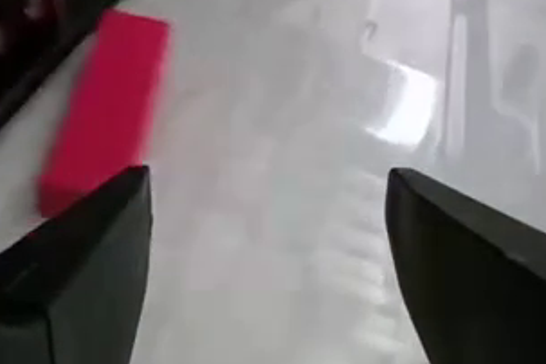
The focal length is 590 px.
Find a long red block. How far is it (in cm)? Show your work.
Pixel: (103, 130)
Edges: (70, 105), (147, 135)
Size in pixels = √((147 − 70)² + (135 − 105)²) = 83 px
True size ≈ 2.4 cm
Depth = focal length × true size ÷ size in pixels = 590 × 2.4 ÷ 83 = 17.1 cm
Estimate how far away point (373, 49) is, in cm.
24.3
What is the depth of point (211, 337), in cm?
14.8
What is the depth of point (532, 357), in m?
0.067
